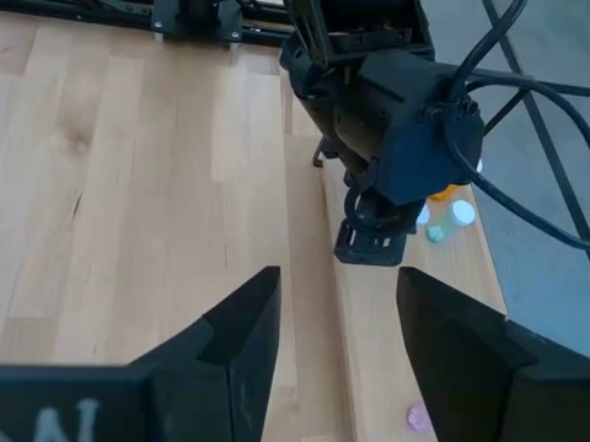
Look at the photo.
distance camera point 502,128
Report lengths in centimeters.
198.0 centimeters

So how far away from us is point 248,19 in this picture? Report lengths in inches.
24.3 inches

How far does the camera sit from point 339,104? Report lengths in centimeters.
24.4 centimeters

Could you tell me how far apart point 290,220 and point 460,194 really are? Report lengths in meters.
0.219 meters

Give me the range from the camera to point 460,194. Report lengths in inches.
19.8 inches

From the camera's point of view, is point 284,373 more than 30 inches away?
no

